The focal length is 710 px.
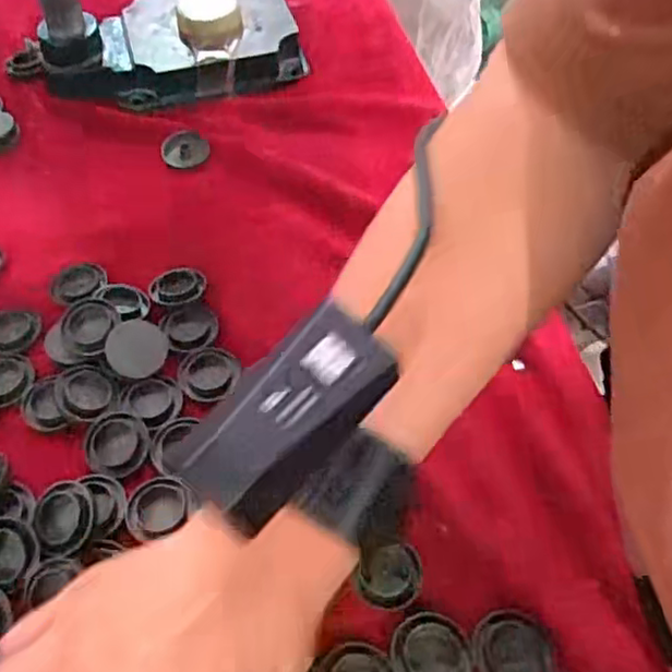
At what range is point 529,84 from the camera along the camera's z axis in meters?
0.235

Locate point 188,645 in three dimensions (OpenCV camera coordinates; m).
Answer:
(-0.044, 0.091, 0.210)

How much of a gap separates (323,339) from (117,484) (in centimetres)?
18.6

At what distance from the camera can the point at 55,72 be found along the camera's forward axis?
51.7 centimetres

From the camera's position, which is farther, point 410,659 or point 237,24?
point 237,24

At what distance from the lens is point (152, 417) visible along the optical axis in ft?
1.192

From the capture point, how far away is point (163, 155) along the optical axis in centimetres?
48.4

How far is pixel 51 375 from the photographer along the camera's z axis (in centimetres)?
37.7

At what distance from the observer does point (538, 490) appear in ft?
1.096

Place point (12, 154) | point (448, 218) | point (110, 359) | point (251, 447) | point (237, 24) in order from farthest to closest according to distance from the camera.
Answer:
point (237, 24)
point (12, 154)
point (110, 359)
point (448, 218)
point (251, 447)

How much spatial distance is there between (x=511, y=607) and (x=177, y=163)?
34.1 cm

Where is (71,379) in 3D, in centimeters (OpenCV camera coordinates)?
(-14.0, 2.3, 36.5)

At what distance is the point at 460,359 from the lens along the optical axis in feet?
0.821

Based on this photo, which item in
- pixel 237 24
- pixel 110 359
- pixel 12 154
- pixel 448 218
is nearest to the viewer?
pixel 448 218

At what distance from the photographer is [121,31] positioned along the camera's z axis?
536mm

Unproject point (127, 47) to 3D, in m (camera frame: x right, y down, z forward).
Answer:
(-0.160, -0.221, 0.526)

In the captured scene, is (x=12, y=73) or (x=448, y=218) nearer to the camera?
(x=448, y=218)

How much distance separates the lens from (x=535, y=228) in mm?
247

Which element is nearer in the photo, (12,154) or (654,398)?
(654,398)

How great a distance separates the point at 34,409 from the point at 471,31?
717 millimetres

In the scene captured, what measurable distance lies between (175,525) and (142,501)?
0.021 meters

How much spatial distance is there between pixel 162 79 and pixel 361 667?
412 millimetres

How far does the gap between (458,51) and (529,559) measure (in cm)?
71.3
